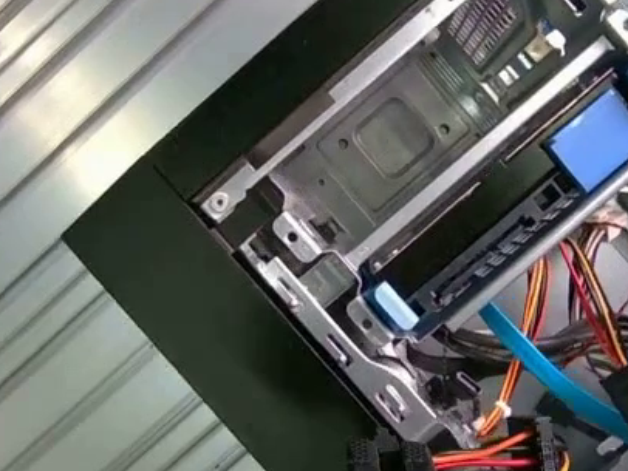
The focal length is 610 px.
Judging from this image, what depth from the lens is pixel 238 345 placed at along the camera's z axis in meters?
0.18

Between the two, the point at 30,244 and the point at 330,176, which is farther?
the point at 30,244

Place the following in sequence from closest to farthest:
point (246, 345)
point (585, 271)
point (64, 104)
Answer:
point (246, 345) → point (585, 271) → point (64, 104)

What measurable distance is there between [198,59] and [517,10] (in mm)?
190

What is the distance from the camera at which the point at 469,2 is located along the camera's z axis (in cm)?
26.5

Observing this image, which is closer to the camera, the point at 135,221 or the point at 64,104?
the point at 135,221

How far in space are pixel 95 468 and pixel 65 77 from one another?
22.9 centimetres

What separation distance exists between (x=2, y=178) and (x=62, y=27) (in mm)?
94

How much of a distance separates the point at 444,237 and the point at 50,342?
269 mm

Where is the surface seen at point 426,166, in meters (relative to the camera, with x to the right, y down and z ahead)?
(0.063, -0.039, 0.338)

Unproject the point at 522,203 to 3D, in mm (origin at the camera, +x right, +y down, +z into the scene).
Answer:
(66, -10, 190)

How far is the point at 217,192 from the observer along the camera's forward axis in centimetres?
18.4

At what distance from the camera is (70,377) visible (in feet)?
1.20

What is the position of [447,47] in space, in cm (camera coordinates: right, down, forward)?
(7.3, -10.3, 33.0)

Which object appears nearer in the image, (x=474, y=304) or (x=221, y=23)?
(x=474, y=304)

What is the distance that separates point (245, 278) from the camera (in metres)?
0.18

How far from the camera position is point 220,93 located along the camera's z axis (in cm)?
17.6

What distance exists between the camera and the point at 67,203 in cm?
36.3

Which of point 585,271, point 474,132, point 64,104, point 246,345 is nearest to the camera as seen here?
point 246,345

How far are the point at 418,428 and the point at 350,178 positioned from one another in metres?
0.18

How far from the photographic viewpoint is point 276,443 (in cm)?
18.1

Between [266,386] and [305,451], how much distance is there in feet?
0.07

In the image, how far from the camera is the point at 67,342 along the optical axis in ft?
1.20
